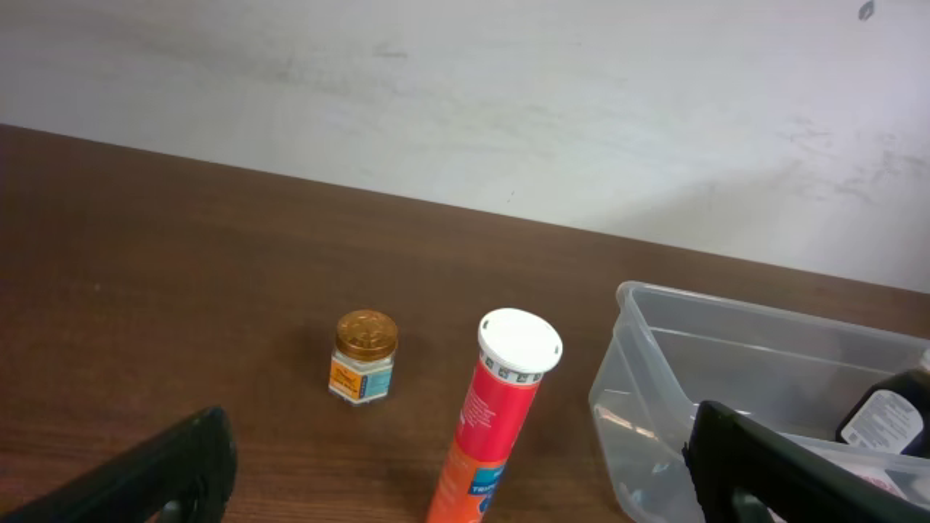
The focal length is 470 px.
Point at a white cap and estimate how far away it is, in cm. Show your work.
Location: (518, 339)
Opposite edges: (480, 321), (557, 360)
Size in pixels = √((557 − 480)² + (360 − 321)²) = 86 px
True size ≈ 3.3 cm
Distance = focal length × true size ÷ size in pixels = 470 × 3.3 ÷ 86 = 18.0 cm
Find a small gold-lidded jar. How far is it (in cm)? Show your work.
Location: (366, 329)
Opposite edges: (356, 404), (370, 311)
Size in pixels = √((370 − 356)² + (404 − 311)²) = 94 px
True size ≈ 6.2 cm
Distance = focal length × true size ÷ size in pixels = 470 × 6.2 ÷ 94 = 31.0 cm
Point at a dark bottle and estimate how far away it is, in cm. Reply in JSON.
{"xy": [887, 423], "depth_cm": 34.2}
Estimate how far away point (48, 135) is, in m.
0.553
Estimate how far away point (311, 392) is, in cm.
31.6
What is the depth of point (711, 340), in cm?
34.7
